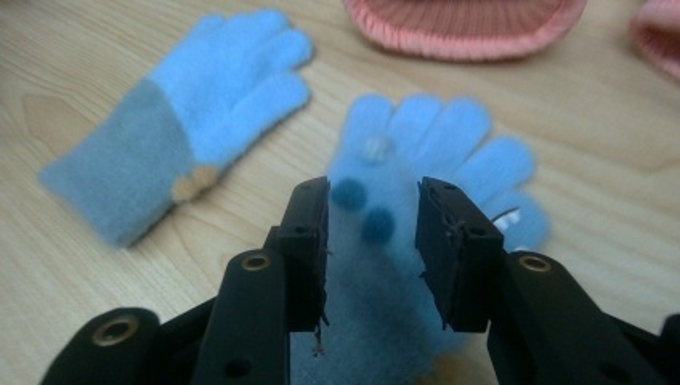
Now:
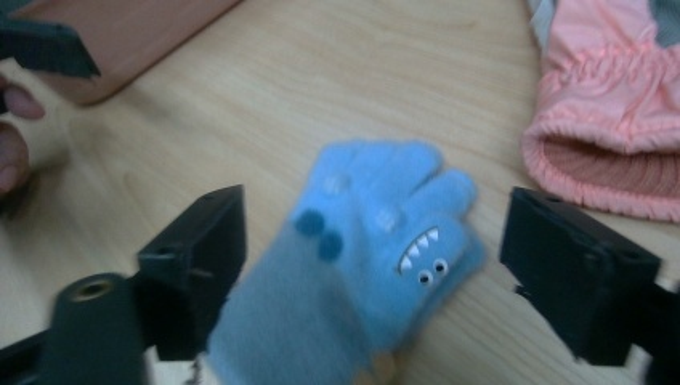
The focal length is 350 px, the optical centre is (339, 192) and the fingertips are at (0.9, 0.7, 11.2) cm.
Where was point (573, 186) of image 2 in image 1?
[391, 33]
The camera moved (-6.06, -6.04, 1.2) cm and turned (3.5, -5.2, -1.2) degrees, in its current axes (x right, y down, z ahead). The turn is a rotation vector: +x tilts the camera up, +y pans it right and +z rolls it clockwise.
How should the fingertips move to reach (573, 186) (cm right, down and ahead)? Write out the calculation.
Same point in image 1: (391, 33)
Lens distortion: small
With the camera's turn undone = (391, 33) rotated by (-3.5, 5.2, 1.2) degrees = (425, 57)
Parallax in x = 425 - 573 = -148 px
Pixels from centre = 425 - 339 = 86 px
Depth = (focal length * move right - pixels from centre * move ahead) / parallax = (350 * (-6.06) - 86 * 1.2) / (-148) = (-2121 - 103.2) / (-148) = -2224.2 / (-148) = 15.0 cm
Right of the camera = (x - centre x) * depth / focal length = (573 - 339) * 15.0 / 350 = 10.0 cm
Down from the camera = (y - centre y) * depth / focal length = (186 - 192) * 15.0 / 350 = -0.3 cm
From the fingertips = (right, down, depth) - fingertips = (10.0, -0.3, 15.0) - (0.9, 0.7, 11.2) = (9.1, -1.0, 3.8) cm
Between the fingers? no
